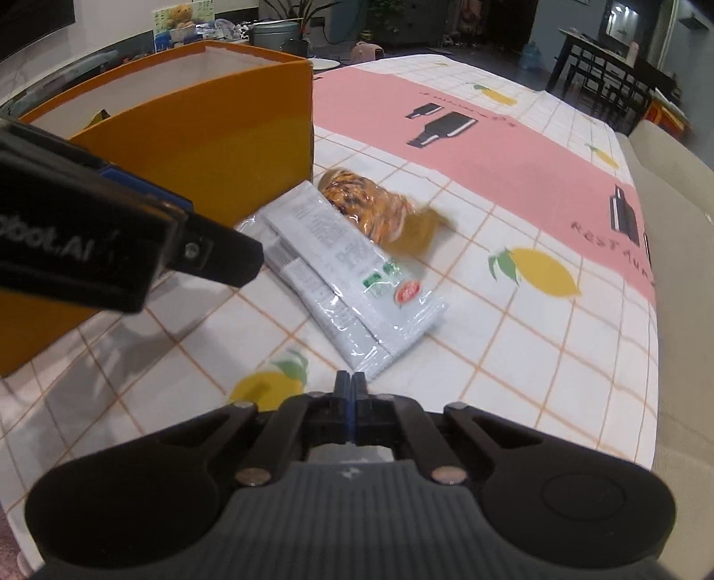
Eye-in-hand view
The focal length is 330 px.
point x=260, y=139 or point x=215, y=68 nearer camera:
Point x=260, y=139
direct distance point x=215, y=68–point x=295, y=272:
262 mm
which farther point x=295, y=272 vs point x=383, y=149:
Point x=383, y=149
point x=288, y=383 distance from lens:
166 mm
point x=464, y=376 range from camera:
175 mm
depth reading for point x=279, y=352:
177 mm
